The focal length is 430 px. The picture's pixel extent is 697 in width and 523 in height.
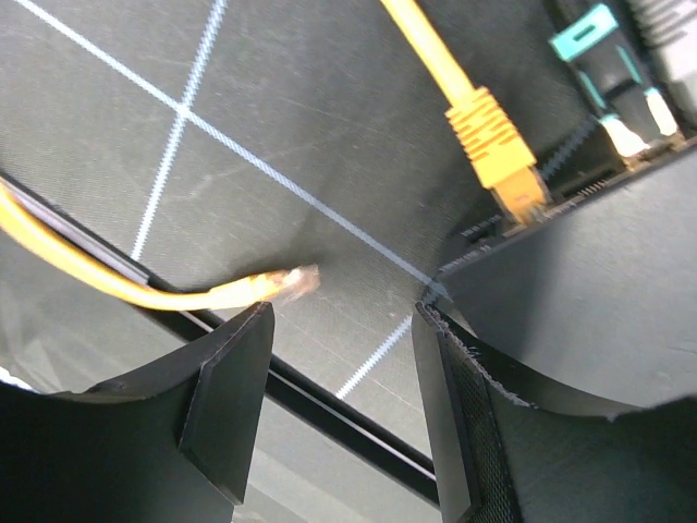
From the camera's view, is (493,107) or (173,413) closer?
(173,413)

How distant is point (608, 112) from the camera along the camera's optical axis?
0.314 ft

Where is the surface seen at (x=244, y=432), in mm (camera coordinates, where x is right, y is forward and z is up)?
(-27, 110, -44)

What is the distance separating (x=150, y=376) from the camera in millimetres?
80

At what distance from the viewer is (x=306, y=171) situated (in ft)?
0.45

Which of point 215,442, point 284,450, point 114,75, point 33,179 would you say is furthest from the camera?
point 284,450

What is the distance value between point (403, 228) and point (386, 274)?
0.02m

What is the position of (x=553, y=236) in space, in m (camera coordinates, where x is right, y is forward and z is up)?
(0.049, 0.101, 0.006)

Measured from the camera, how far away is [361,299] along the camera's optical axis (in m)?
0.15

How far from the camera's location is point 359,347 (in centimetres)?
16.6

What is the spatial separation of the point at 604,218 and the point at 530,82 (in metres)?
0.04

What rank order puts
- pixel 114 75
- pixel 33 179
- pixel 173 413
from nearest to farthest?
pixel 173 413, pixel 114 75, pixel 33 179

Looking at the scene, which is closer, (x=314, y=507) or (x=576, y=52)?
(x=576, y=52)

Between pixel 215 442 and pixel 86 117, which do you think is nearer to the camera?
pixel 215 442

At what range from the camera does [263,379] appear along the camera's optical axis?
0.13m

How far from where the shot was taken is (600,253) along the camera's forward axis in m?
0.10

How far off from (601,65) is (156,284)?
17.6 centimetres

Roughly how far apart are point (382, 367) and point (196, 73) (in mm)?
123

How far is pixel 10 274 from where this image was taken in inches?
8.05

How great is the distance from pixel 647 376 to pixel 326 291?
0.10m

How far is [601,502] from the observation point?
4.6 centimetres

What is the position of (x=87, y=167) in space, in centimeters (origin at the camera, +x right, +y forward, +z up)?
(-10.2, 16.4, 3.6)

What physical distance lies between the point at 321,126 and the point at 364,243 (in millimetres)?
40
